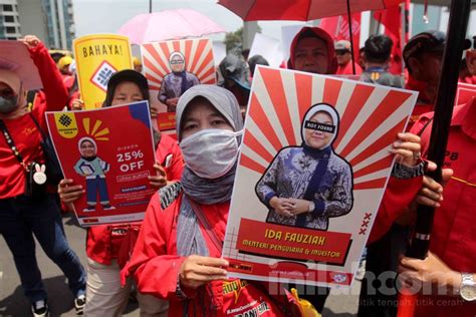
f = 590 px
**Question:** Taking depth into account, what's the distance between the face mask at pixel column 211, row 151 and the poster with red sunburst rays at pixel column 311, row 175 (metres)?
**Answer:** 0.29

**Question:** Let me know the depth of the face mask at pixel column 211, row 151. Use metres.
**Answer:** 1.60

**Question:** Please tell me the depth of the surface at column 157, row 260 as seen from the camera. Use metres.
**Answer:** 1.58

